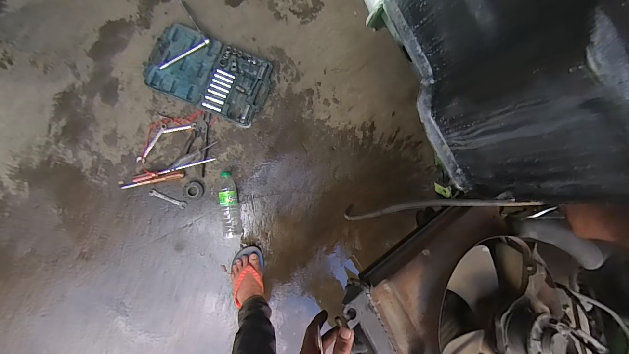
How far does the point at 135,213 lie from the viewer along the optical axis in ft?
3.254

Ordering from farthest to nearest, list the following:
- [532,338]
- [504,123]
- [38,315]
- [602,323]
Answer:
1. [38,315]
2. [602,323]
3. [532,338]
4. [504,123]

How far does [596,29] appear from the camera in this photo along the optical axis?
0.248 meters

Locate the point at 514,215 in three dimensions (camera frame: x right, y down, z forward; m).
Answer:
(0.352, 0.068, 0.535)

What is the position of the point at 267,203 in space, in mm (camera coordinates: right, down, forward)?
(-166, 92, 1061)

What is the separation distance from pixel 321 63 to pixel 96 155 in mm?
816

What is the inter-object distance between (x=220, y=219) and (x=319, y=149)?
41.8 cm

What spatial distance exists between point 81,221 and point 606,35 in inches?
48.52

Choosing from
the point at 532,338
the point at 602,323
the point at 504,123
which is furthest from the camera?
the point at 602,323

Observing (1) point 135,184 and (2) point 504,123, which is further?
(1) point 135,184

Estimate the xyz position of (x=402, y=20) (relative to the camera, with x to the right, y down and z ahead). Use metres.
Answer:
(0.132, -0.235, 0.457)

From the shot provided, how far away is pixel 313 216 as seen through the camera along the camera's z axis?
1.087 metres

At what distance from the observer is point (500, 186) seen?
405 millimetres

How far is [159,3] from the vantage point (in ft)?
3.311

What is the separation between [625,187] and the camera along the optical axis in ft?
0.927

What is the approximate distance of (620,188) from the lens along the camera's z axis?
28.6cm

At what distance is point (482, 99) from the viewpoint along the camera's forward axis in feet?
1.190

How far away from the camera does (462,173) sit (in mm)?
467

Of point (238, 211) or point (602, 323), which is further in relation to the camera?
point (238, 211)

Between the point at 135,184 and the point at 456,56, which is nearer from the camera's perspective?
the point at 456,56

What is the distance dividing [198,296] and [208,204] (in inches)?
11.80

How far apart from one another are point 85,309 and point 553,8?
1.266m

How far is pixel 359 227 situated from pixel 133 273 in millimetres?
766
